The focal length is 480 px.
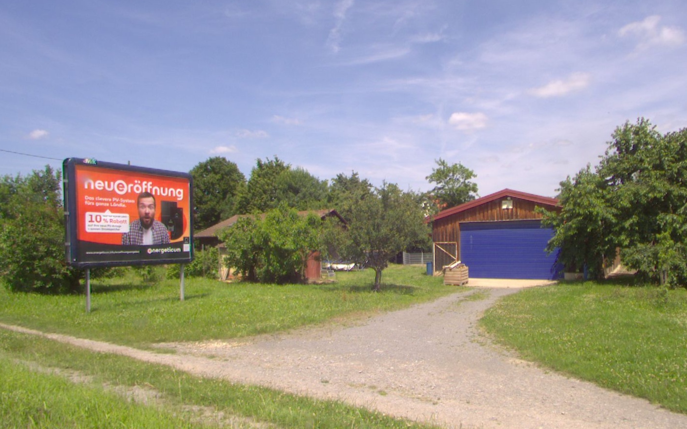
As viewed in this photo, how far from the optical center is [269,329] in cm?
1152

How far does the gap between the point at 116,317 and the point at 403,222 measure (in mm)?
10453

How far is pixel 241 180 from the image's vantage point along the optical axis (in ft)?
220

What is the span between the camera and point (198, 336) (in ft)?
34.6

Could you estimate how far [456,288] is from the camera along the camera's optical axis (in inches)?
915

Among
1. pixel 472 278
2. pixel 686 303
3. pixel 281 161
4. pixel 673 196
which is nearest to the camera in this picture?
pixel 686 303

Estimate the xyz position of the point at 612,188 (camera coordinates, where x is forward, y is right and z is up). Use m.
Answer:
(19.91, 11.57, 1.11)

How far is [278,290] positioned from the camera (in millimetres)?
19028

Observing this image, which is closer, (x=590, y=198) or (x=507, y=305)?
(x=507, y=305)

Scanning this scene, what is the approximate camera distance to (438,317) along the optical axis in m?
13.2

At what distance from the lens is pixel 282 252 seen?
21.3m

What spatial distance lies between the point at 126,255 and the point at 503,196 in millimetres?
19901

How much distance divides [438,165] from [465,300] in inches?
1813

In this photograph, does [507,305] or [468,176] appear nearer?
[507,305]

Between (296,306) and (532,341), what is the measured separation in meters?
7.57

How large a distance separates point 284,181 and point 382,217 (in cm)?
3477

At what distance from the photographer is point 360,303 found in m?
15.8

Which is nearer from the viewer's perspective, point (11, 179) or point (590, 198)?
point (590, 198)

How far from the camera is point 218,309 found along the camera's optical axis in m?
13.8

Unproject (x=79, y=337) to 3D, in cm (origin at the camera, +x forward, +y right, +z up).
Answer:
(1069, -568, -257)

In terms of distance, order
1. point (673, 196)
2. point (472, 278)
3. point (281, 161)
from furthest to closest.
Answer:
point (281, 161) > point (472, 278) > point (673, 196)

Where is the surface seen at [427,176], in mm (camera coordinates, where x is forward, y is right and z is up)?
(60897, 10737, 4648)

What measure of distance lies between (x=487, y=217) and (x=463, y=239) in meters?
2.00
